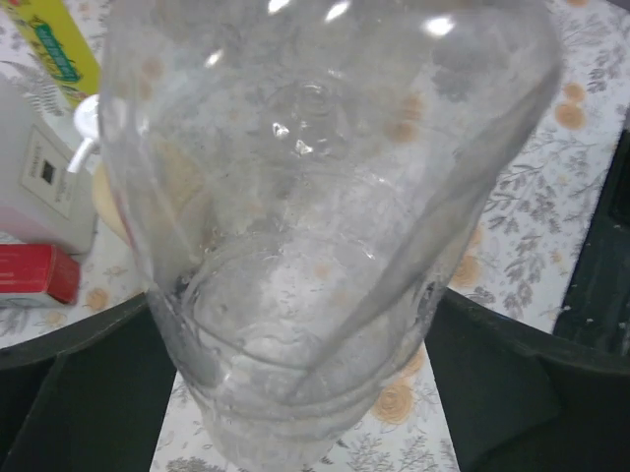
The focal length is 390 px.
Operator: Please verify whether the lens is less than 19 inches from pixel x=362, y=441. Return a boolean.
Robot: true
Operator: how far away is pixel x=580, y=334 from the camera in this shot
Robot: I'd estimate 15.0 inches.
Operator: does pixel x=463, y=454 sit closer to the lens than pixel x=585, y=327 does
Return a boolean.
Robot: true
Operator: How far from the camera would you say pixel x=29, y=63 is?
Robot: Estimated at 16.5 inches.
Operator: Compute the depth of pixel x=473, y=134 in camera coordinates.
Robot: The depth is 16.8 inches.
